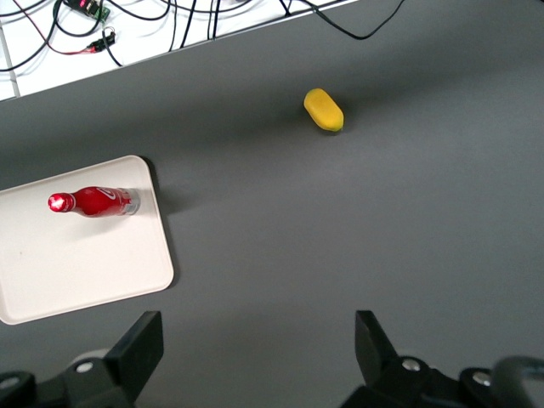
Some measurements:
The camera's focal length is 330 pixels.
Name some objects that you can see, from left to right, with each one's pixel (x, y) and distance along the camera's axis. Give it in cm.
- white tray: [51, 263], 65.4 cm
- red bottle: [93, 201], 50.9 cm
- yellow mango: [320, 105], 56.2 cm

